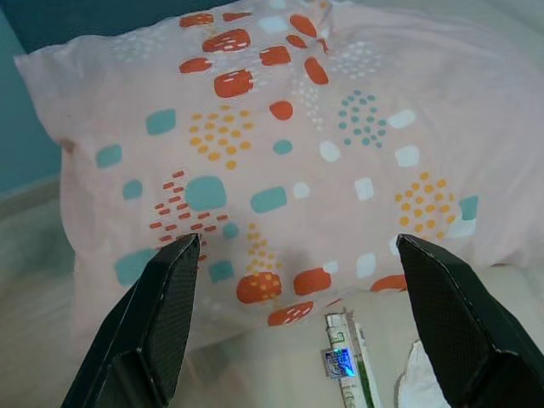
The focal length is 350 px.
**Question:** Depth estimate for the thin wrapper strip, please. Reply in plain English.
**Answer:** That's 32.9 centimetres.

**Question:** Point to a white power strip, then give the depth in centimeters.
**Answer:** I can't spot any white power strip.

